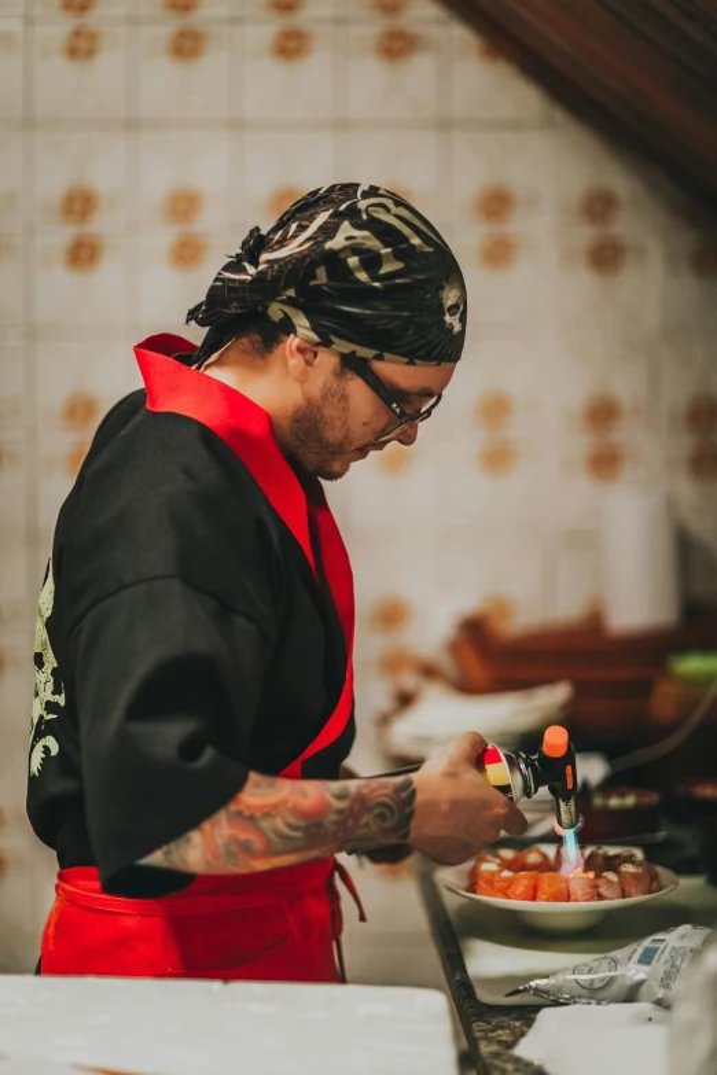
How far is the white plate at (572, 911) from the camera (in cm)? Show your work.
Opposite edges: (438, 879), (678, 882)
Real size: about 22.6 cm
Size in the image = sqrt((678 - 438)^2 + (882 - 879)^2) = 240 px
Focal length: about 2360 px
Depth = focal length * real size / size in the image = 2360 * 22.6 / 240 = 222.2 cm
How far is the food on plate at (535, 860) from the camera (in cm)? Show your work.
Opposite edges: (520, 866), (554, 866)
Real size: about 3.3 cm
Size in the image = 554 - 520 = 34 px
Depth = focal length * real size / size in the image = 2360 * 3.3 / 34 = 229.1 cm
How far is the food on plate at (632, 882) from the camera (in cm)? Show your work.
Opposite edges: (634, 861), (634, 897)
Real size: about 3.4 cm
Size in the image = 897 - 861 = 36 px
Depth = focal length * real size / size in the image = 2360 * 3.4 / 36 = 222.9 cm
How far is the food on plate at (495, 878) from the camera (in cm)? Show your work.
Opposite edges: (474, 876), (513, 876)
Real size: about 3.8 cm
Size in the image = 513 - 474 = 39 px
Depth = focal length * real size / size in the image = 2360 * 3.8 / 39 = 229.9 cm
